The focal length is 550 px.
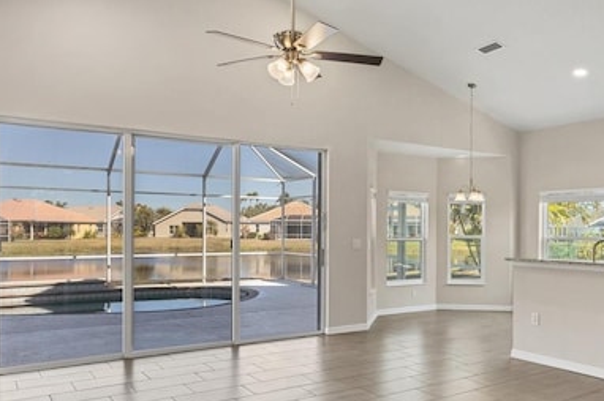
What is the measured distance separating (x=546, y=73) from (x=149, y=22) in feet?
15.3

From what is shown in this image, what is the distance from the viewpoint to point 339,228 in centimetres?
688

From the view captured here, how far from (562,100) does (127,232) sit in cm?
583

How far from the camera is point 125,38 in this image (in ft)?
18.8

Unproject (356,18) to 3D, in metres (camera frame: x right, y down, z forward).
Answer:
(0.66, -2.16, 6.63)

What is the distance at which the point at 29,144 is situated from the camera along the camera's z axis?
548 centimetres

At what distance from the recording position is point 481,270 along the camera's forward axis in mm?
8799

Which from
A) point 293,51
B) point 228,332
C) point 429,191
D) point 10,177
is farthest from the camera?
point 429,191

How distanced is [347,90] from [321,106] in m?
0.45

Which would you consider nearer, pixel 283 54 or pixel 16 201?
pixel 283 54

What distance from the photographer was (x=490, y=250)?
8777 millimetres

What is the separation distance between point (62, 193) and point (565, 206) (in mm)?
6993

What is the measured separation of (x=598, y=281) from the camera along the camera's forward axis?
4831 mm

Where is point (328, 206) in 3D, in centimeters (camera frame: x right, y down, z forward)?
(34, 8, 684)

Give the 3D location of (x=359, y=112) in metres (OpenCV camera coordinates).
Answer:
(0.76, -1.12, 7.11)

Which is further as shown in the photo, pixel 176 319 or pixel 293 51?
pixel 176 319

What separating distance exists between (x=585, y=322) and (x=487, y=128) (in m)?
4.26

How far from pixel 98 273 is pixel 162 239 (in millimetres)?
721

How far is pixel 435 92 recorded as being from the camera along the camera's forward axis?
786cm

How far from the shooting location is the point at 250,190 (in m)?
6.56

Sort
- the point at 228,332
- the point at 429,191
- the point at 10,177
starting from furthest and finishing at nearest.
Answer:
the point at 429,191 > the point at 228,332 > the point at 10,177

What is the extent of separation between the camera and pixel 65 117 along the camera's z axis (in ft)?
17.9

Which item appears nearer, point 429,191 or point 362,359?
point 362,359
